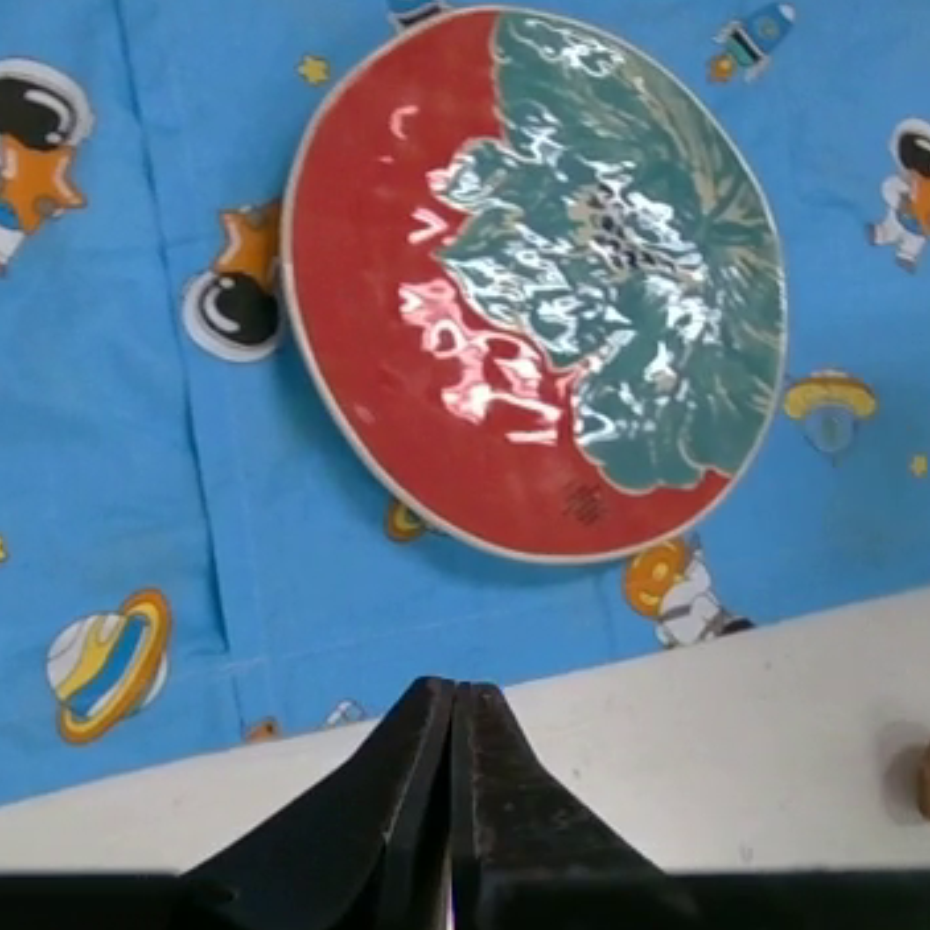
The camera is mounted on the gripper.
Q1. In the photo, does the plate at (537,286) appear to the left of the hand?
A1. No

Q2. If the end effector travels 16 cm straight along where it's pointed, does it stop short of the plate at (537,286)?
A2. Yes

